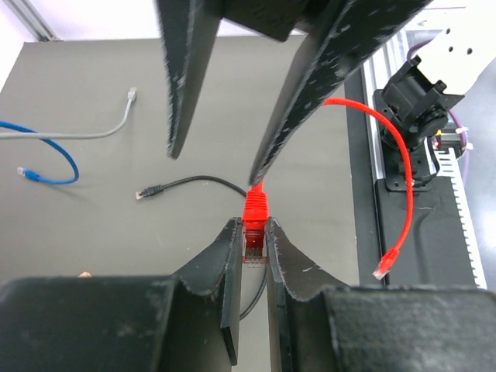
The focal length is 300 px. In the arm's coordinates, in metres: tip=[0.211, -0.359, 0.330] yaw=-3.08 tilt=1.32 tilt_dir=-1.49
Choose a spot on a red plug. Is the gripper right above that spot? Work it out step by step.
Red plug: at (256, 213)
Spot straight below the gripper: (253, 225)
Error right in the picture ≈ 0.001 m
Error up in the picture ≈ 0.006 m
Picture right, in the arm's axes = (cos(yaw), sin(yaw)) = (cos(-3.08), sin(-3.08)) = (-0.998, -0.062)
Picture up, in the arm's axes = (-sin(yaw), cos(yaw)) = (0.062, -0.998)
Move = error right · picture right + error up · picture up = 0.001 · (-0.998, -0.062) + 0.006 · (0.062, -0.998) = (-0.001, -0.006) m
Goal = tip + move = (0.211, -0.359) + (-0.001, -0.006) = (0.210, -0.365) m
Length of the move = √((-0.001)² + (-0.006)²) = 0.006 m
Lined up (within 0.02 m)? 0.006 < 0.02, so yes
